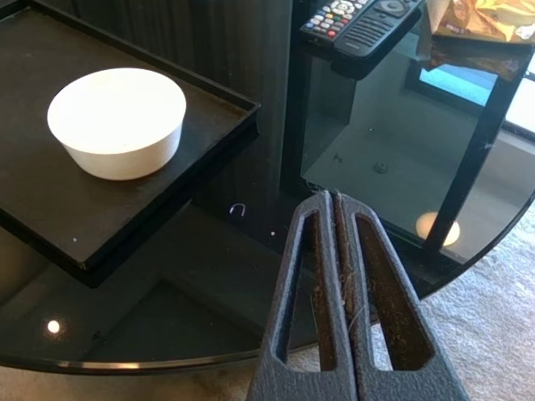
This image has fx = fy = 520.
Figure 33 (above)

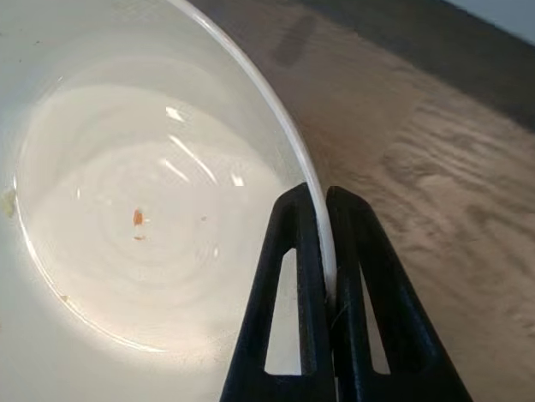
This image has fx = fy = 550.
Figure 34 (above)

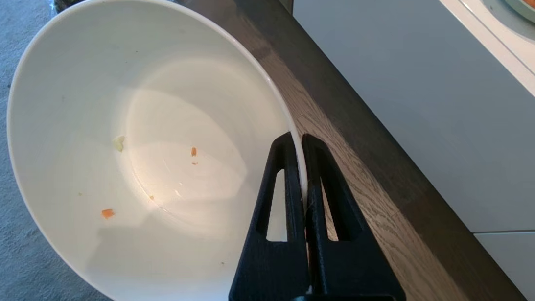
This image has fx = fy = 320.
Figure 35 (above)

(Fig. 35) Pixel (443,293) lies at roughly 639 mm from the camera.
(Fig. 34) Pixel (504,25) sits 555 mm from the camera.
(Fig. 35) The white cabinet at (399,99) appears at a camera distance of 529 mm.
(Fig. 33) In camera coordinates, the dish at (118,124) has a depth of 484 mm.
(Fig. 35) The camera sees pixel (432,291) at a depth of 640 mm.
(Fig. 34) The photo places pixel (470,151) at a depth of 656 mm.
